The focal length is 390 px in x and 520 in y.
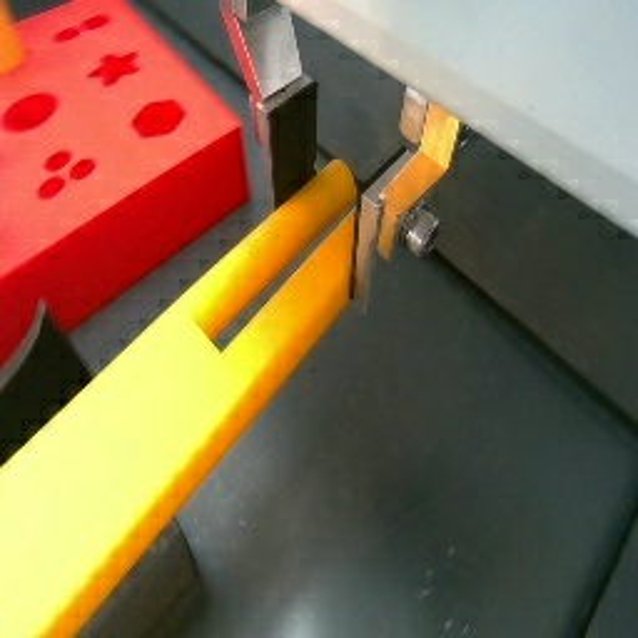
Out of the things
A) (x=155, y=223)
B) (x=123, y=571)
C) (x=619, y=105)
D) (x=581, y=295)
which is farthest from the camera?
(x=155, y=223)

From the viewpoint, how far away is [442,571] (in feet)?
0.609

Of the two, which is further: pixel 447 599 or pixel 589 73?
pixel 447 599

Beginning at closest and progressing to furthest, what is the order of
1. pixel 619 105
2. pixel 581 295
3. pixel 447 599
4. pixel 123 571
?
pixel 619 105
pixel 123 571
pixel 447 599
pixel 581 295

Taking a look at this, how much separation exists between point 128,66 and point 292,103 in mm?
233

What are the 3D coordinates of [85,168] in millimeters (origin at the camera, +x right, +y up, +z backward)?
(-146, 73, -250)

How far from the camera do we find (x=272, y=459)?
0.693 feet

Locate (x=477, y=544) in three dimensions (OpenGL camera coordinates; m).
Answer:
(0.082, -0.084, -0.191)

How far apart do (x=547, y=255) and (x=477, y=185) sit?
5.3 centimetres

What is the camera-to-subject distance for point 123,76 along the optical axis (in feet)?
0.972

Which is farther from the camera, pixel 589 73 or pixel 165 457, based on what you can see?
pixel 165 457

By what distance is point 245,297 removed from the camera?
0.138 meters

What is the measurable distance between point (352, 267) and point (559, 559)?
15.5 centimetres

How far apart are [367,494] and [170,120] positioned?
0.239m

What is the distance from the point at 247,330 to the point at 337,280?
3.5 centimetres

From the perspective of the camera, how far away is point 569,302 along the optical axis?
0.224 meters

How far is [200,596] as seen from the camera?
18.2 centimetres

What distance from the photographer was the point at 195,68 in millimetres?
393

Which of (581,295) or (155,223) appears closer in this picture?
(581,295)

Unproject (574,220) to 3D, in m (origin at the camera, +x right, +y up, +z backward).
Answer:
(0.151, 0.042, -0.221)

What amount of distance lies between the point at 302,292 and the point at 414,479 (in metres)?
0.117

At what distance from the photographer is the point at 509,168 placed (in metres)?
0.240

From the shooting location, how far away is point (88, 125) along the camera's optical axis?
26.7 centimetres
